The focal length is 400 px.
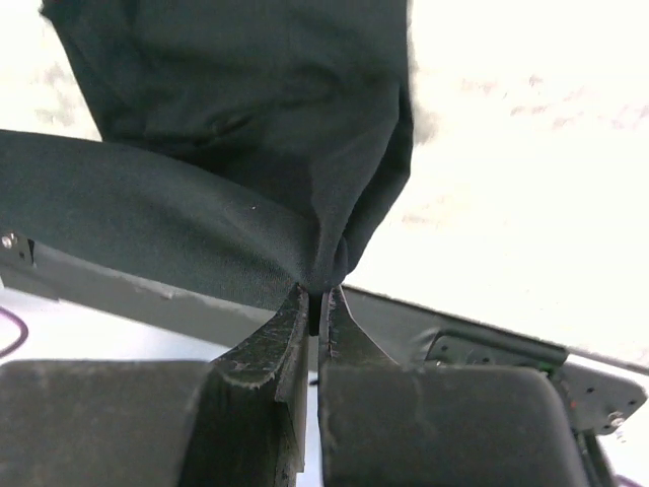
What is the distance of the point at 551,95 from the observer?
10.20 inches

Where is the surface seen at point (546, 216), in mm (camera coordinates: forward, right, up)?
(302, 162, 19)

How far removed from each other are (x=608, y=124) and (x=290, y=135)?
0.215 metres

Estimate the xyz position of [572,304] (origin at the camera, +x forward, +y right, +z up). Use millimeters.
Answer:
(337, 204, -54)

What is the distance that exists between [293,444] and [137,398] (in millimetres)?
45

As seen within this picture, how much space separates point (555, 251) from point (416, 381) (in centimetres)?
32.9

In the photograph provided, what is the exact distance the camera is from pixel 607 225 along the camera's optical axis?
11.68 inches

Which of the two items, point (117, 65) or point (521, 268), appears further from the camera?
point (521, 268)

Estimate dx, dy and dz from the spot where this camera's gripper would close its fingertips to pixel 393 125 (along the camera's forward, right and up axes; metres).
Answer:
(0.107, 0.045, 0.093)

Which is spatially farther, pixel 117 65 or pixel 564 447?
pixel 117 65

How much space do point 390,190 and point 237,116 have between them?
0.404ft

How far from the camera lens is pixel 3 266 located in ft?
1.379

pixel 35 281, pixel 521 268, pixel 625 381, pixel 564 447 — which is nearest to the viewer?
pixel 564 447

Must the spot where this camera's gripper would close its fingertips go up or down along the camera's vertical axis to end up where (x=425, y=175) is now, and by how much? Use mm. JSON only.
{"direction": "up", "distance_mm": 69}

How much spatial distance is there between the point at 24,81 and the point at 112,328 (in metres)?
0.269

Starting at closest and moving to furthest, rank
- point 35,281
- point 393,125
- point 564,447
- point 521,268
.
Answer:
point 564,447 → point 393,125 → point 521,268 → point 35,281

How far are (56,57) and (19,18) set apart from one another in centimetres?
3.2

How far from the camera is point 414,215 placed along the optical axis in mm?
319

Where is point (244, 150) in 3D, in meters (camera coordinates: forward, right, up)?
(0.296, -0.065, 0.068)

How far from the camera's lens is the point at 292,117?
0.931ft

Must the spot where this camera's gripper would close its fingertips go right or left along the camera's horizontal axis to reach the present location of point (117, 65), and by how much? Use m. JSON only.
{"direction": "left", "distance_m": 0.153}

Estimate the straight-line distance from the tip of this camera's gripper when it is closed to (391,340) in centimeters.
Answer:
25.6

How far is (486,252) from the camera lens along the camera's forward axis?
1.066ft

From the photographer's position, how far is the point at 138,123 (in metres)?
0.307

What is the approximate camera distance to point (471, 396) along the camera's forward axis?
1.25 inches

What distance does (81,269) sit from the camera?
406 millimetres

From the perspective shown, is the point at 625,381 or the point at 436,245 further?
the point at 625,381
